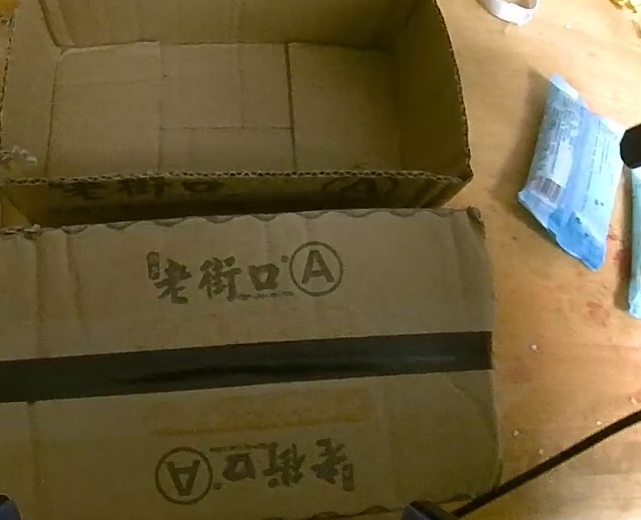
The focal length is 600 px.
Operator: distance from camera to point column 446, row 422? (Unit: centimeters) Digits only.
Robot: 24.9
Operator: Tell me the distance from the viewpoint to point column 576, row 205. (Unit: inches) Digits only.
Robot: 14.5
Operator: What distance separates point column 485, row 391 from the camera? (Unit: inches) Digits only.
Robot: 10.1
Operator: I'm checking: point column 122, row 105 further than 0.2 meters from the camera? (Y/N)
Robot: Y
